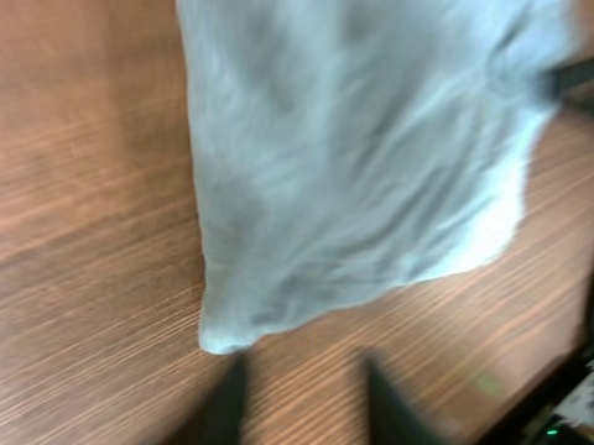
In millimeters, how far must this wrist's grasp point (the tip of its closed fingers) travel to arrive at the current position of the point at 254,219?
108

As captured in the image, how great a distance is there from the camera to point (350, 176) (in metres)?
0.215

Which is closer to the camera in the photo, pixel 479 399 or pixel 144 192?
pixel 144 192

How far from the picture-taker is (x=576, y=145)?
1.051 ft

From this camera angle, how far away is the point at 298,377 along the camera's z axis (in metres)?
0.240

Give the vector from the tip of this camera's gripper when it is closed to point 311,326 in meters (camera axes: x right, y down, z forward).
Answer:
(0.007, 0.027, 0.139)

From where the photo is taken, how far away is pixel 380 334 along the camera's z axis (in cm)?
26.6

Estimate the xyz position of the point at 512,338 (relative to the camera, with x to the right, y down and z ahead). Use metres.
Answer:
(0.200, 0.107, 0.363)

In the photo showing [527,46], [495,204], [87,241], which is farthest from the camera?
[495,204]

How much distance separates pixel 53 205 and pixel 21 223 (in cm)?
1.2

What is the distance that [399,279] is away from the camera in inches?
10.16

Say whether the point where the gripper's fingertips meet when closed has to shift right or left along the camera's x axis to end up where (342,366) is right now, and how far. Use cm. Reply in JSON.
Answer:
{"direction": "right", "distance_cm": 2.8}

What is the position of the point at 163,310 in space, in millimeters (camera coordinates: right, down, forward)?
(-61, 41, 186)

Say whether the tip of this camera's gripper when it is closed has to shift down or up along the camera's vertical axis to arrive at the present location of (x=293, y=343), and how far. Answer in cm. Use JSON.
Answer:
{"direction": "down", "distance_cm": 3.5}

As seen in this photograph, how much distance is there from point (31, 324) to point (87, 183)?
0.061 meters

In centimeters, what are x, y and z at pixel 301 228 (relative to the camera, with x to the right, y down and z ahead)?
(0.2, 0.3, 20.9)

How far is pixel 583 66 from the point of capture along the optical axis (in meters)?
0.185

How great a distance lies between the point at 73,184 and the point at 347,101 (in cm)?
12.8

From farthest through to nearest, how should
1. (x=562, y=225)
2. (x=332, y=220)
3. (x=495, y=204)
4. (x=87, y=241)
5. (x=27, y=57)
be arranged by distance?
1. (x=562, y=225)
2. (x=495, y=204)
3. (x=332, y=220)
4. (x=87, y=241)
5. (x=27, y=57)

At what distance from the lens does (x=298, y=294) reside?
22.2 cm

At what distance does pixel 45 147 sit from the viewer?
0.145 meters

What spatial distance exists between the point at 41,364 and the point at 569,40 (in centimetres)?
36.8

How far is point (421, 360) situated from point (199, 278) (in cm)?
19.4

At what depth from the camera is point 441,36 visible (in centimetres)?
21.8

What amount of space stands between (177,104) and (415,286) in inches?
7.46

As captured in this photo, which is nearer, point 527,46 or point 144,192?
point 144,192

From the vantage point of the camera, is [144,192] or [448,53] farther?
[448,53]
